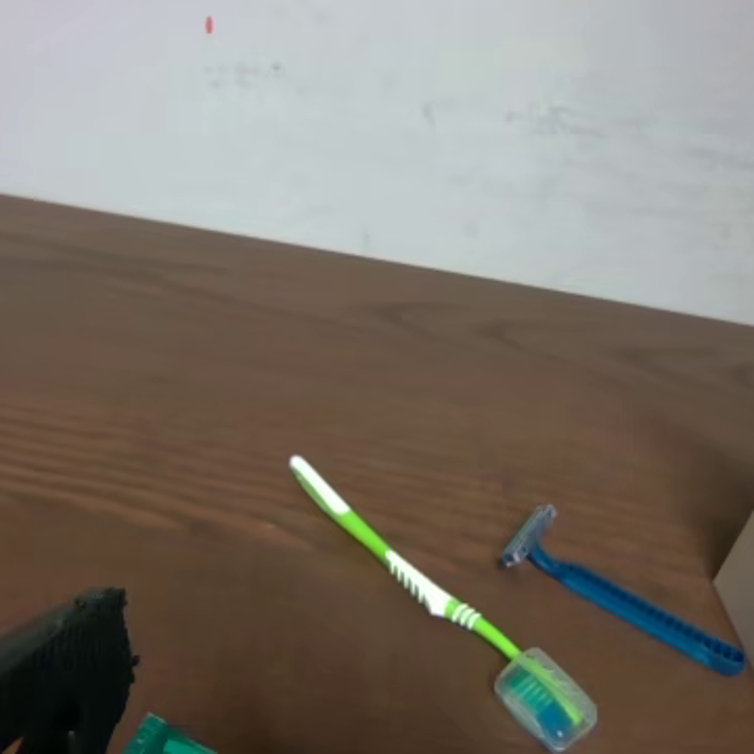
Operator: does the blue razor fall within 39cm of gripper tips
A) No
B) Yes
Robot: B)
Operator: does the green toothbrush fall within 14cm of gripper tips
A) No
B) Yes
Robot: A)
